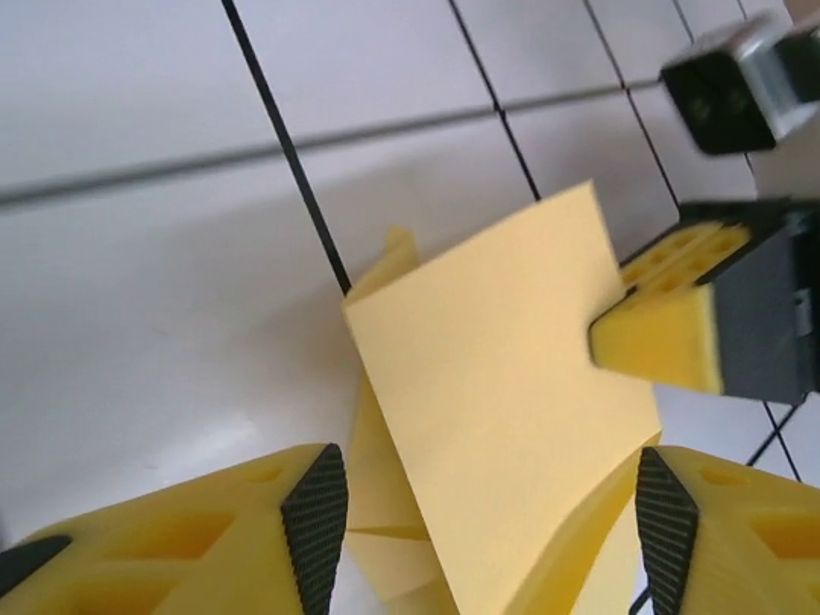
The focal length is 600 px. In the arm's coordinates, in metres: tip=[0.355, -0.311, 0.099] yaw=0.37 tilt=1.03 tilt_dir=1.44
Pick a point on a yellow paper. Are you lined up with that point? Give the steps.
Yellow paper: at (510, 432)
Spot straight below the gripper: (276, 485)
Gap right in the image: about 0.049 m
Gap up in the image: about 0.014 m
Image right, in the arm's axes = (cos(yaw), sin(yaw)) = (cos(0.37), sin(0.37)) = (0.932, 0.362)
Image up, in the arm's axes = (-sin(yaw), cos(yaw)) = (-0.362, 0.932)
Move = gap right * image right + gap up * image up = 0.049 * (0.932, 0.362) + 0.014 * (-0.362, 0.932) = (0.041, 0.031) m
Goal = tip + move = (0.355, -0.311) + (0.041, 0.031) = (0.396, -0.280) m
Distance to move = sqrt(0.041^2 + 0.031^2) = 0.051 m
Lined up (within 0.02 m)? 0.051 >= 0.02, so no
